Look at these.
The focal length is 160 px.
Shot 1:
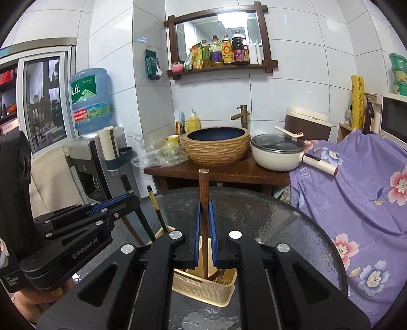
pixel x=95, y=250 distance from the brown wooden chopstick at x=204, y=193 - 10cm.
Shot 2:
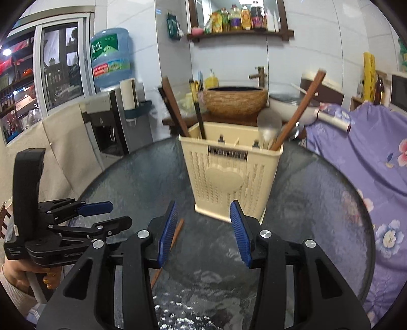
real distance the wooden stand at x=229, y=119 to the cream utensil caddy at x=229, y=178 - 61cm.
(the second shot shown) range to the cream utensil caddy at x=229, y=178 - 22cm.
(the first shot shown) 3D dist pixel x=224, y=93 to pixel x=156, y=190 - 82cm.
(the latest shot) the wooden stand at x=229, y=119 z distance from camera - 77cm.
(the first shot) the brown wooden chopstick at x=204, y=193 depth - 13cm.
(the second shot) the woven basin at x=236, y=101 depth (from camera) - 71cm.
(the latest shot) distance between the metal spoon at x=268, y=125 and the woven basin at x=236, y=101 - 58cm.
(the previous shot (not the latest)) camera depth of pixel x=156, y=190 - 102cm.
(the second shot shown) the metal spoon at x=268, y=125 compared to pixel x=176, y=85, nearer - The metal spoon at x=268, y=125.
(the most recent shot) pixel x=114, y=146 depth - 95cm.
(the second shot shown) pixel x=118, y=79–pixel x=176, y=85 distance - 39cm.
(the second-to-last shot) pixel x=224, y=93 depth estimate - 101cm.
